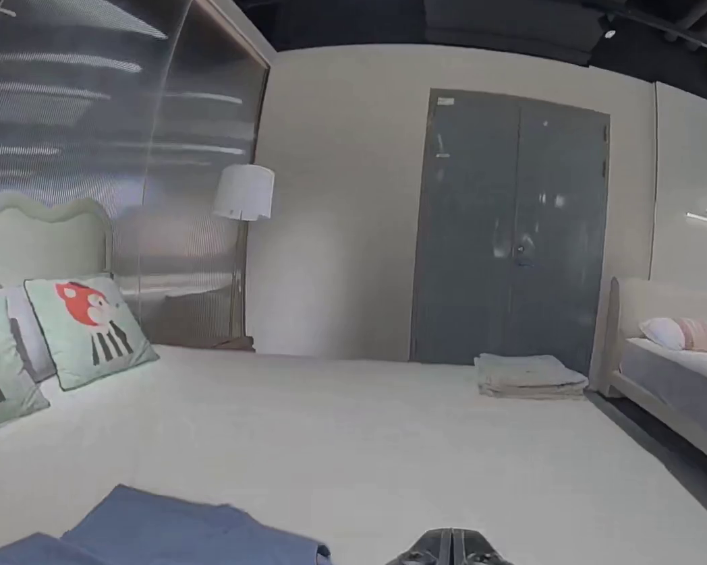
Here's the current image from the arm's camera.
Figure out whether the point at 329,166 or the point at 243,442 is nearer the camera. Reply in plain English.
Between the point at 243,442 and the point at 329,166, the one closer to the camera is the point at 243,442.
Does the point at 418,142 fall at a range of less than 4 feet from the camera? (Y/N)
N
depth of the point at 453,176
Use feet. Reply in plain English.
The range from the camera to the point at 453,176 is 9.1 feet.
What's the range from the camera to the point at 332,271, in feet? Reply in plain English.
In camera coordinates, the point at 332,271 has a depth of 9.8 feet.
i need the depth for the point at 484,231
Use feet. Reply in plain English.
The range from the camera to the point at 484,231 is 9.0 feet.
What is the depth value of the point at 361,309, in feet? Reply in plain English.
The camera is separated from the point at 361,309 by 9.6 feet.
